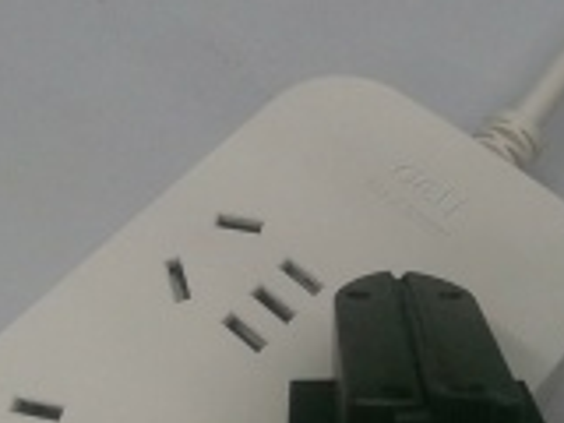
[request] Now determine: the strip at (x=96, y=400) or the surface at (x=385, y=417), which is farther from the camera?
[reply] the strip at (x=96, y=400)
